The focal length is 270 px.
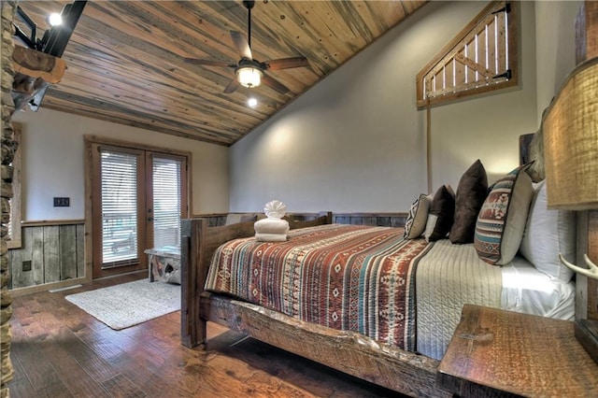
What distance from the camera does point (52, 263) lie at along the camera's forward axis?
3.47 meters

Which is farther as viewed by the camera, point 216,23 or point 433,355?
point 216,23

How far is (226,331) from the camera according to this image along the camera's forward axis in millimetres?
2221

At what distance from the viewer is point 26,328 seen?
2279 mm

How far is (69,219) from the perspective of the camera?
360 cm

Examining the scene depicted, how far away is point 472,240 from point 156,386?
2.11m

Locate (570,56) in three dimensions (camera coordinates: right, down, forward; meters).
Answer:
(1.30, -0.68, 1.27)

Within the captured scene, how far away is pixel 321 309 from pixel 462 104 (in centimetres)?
316

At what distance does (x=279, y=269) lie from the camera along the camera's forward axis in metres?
1.56

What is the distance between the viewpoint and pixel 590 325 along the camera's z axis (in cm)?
70

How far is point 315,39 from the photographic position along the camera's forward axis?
11.7ft

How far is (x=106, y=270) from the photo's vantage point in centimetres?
393

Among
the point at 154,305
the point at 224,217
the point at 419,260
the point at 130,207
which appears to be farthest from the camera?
the point at 224,217

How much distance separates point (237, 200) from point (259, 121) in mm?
1669

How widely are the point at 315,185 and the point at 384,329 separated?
3.33m

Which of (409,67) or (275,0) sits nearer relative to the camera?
(275,0)

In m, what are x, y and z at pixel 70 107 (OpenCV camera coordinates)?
(-3.06, -1.22, 3.55)

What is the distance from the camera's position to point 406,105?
363 cm

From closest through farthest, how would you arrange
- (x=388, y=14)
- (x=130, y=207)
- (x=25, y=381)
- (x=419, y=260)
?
(x=419, y=260), (x=25, y=381), (x=388, y=14), (x=130, y=207)

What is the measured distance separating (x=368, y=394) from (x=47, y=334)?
2547 mm

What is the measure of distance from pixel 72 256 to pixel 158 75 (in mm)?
2721

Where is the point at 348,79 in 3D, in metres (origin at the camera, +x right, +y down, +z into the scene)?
(0.76, -1.86, 4.13)

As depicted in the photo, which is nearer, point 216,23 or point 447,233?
point 447,233
